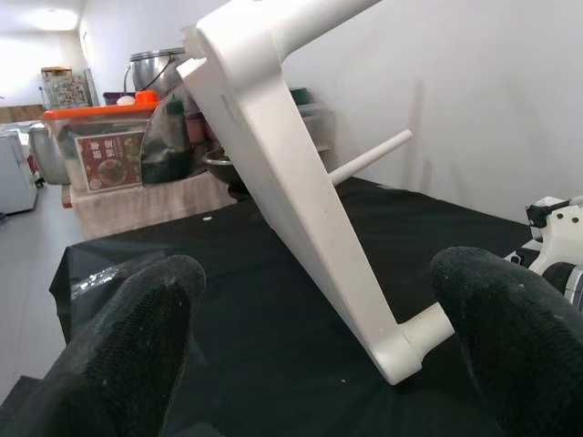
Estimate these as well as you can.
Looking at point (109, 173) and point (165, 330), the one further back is point (109, 173).
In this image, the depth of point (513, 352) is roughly 7cm.
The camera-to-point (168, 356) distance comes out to 8cm.
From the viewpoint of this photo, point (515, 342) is 7cm away.
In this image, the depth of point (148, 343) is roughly 7cm.
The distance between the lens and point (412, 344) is 40cm.
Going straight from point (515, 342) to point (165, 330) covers 7cm.
